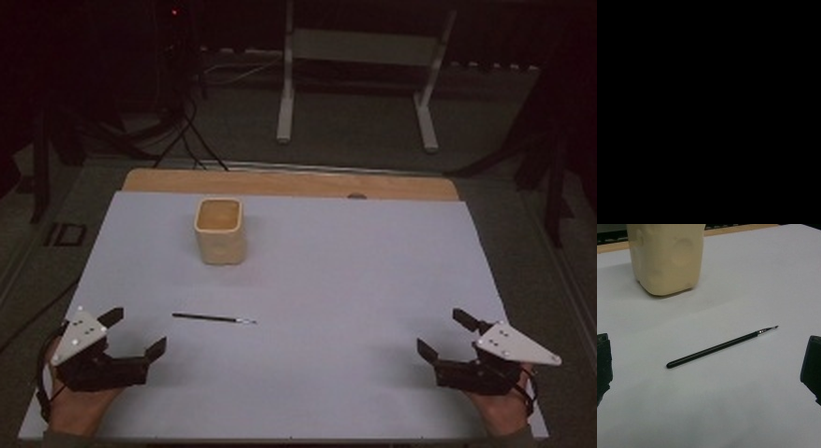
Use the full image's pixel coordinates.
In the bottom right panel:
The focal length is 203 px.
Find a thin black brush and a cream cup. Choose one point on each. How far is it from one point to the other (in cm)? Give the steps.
Thin black brush: pixel (721, 347), depth ≈ 22.3 cm
Cream cup: pixel (666, 257), depth ≈ 24.2 cm
Difference in the image plane ≈ 12.4 cm
Depth difference = 24.2 − 22.3 = 1.9 cm
Straight-line distance = √(difference in the image plane² + depth difference²) = √(12.4² + 1.9²) = 12.5 cm
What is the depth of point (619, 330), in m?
0.23
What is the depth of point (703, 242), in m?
0.26
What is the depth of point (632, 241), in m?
0.26
